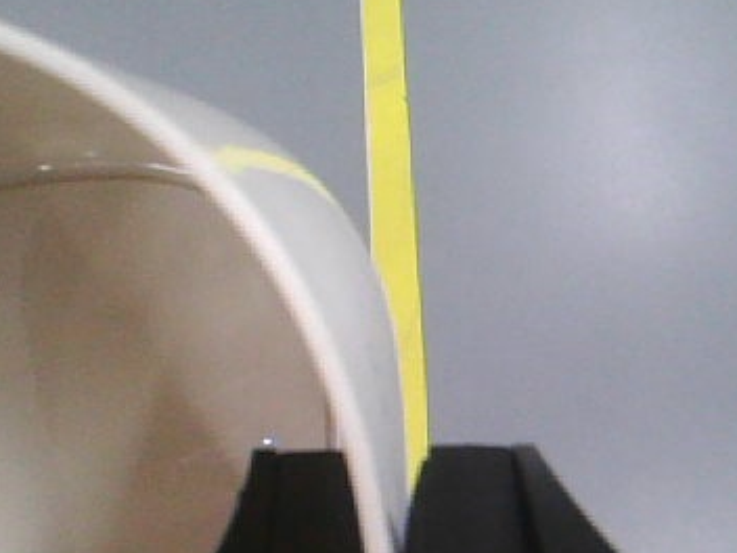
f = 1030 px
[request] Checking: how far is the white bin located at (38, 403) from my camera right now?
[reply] About 19.6 centimeters from the camera.
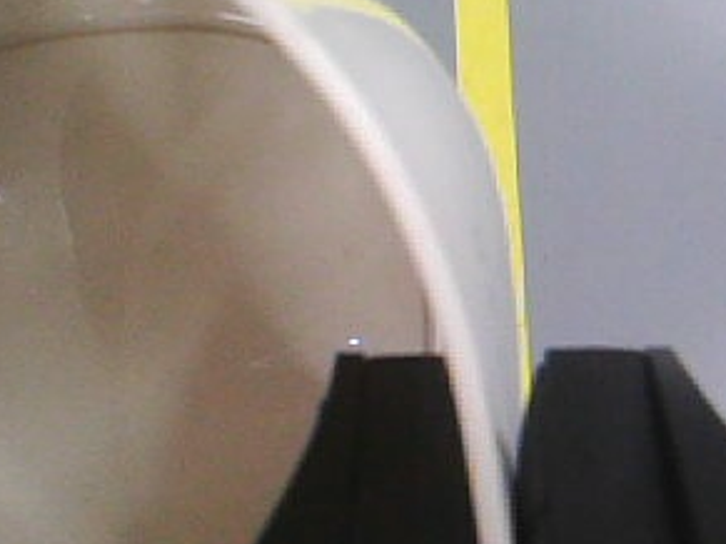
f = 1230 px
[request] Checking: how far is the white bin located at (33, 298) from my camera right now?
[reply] About 19.5 centimeters from the camera.
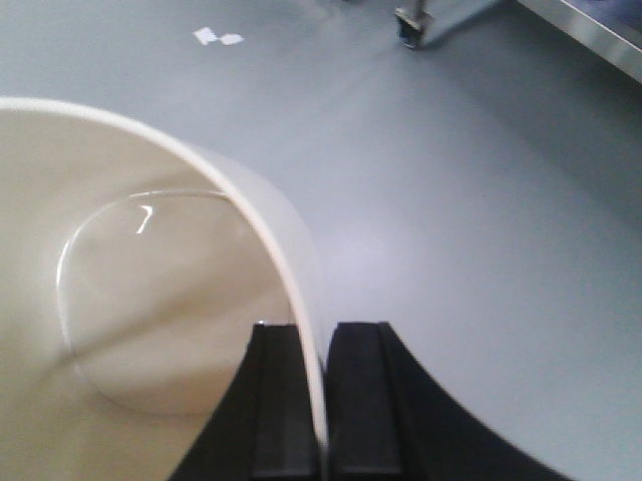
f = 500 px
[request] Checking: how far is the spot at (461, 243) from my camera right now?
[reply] About 115.8 centimeters from the camera.
